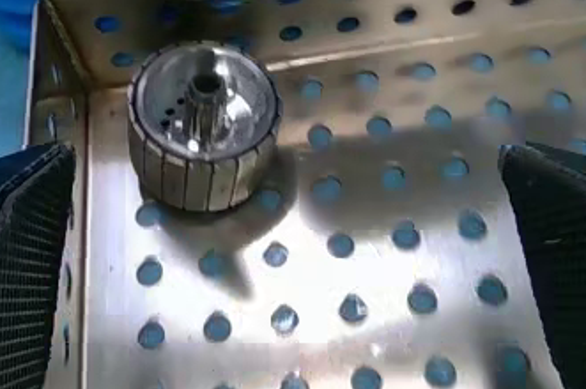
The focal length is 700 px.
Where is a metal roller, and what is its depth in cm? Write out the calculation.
Position in the image: (204, 105)
Edge pixels: (204, 43), (204, 211)
Apparent size = 211 - 43 = 168 px
Actual size ≈ 3.8 cm
Depth = focal length · actual size / apparent size = 700 · 3.8 / 168 = 15.8 cm
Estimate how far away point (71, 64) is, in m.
0.175
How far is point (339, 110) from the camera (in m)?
0.173
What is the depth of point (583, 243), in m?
0.082
